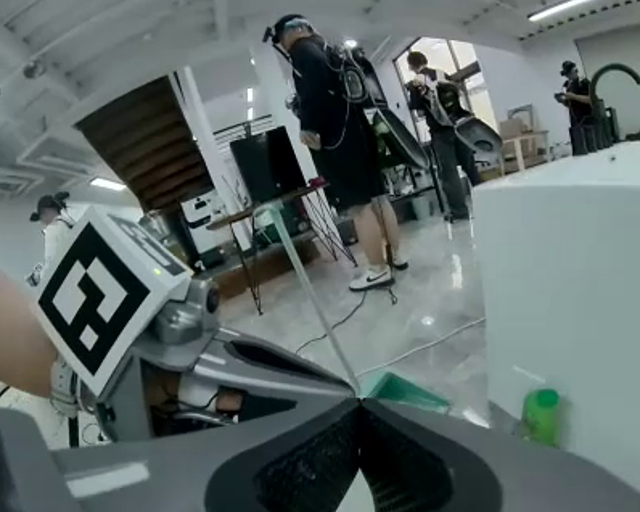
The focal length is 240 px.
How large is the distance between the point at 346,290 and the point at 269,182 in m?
0.914

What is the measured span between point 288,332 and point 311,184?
105.7 centimetres

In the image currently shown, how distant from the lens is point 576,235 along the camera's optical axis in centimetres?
20.4

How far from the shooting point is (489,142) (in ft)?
5.516

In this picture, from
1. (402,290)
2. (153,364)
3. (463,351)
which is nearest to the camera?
(153,364)

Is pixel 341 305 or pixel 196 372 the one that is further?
pixel 341 305

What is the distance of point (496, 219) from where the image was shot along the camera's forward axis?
32.4cm

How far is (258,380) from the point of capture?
121 mm

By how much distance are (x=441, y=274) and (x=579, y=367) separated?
109.1 cm

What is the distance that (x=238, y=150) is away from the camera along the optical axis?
1.655 metres

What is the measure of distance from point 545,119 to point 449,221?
414.2 cm

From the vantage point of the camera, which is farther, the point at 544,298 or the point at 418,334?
the point at 418,334

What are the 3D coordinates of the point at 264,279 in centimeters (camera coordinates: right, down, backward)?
(-59.5, 24.2, -260.0)

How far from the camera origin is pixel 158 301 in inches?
4.05

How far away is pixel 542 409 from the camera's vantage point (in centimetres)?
24.5

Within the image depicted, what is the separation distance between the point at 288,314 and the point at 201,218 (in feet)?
7.368

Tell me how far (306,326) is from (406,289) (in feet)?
1.977

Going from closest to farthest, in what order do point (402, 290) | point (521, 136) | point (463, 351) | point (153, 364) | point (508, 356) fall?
point (153, 364), point (508, 356), point (463, 351), point (402, 290), point (521, 136)

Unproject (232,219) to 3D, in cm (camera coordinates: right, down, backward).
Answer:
(-57.4, -24.1, -159.6)

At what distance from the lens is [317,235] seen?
2.666m

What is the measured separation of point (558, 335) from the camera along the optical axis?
0.836 ft

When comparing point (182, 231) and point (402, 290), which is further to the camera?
point (182, 231)

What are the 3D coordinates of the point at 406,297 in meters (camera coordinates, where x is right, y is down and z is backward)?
(0.447, 0.210, -1.193)
